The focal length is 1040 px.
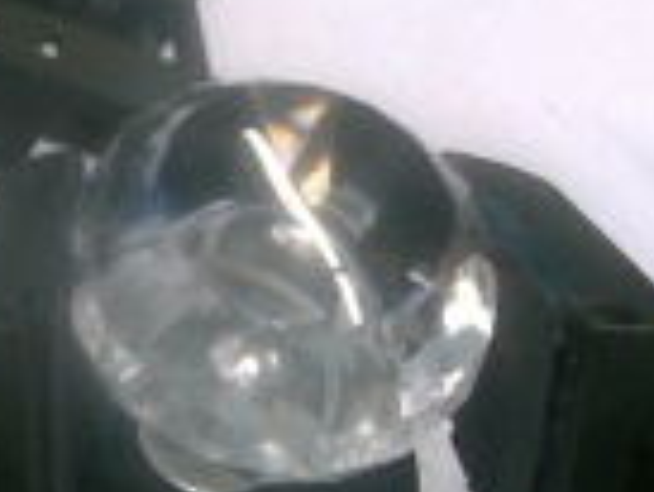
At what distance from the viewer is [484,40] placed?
34.1 cm

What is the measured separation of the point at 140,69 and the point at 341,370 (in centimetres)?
8.0

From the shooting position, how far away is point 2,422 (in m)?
0.073

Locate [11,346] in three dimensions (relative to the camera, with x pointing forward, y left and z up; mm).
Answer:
(72, 23, -7)

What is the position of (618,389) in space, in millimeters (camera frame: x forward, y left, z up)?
(78, -20, -10)

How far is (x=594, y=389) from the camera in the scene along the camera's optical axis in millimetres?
77

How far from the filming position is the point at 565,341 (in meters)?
0.078

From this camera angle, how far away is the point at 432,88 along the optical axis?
32.2 cm

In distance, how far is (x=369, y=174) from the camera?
8.7 centimetres

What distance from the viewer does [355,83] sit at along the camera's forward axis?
1.053ft

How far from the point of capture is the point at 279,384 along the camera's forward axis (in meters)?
0.079

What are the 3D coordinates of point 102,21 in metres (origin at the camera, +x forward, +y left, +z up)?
(0.154, 0.034, 0.034)

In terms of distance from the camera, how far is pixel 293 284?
0.081 metres
